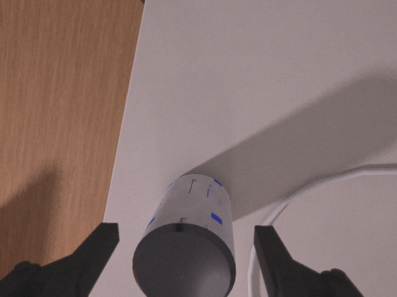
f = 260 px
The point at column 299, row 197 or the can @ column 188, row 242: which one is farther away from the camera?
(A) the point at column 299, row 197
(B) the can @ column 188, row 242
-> A
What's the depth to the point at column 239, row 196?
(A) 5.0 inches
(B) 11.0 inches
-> B
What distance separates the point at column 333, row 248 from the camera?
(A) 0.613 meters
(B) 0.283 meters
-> B
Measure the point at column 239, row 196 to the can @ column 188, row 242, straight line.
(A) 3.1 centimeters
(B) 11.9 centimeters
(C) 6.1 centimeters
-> B
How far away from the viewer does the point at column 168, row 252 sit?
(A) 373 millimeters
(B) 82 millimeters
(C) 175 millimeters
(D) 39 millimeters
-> C
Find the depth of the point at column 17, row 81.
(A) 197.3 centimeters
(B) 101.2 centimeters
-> B
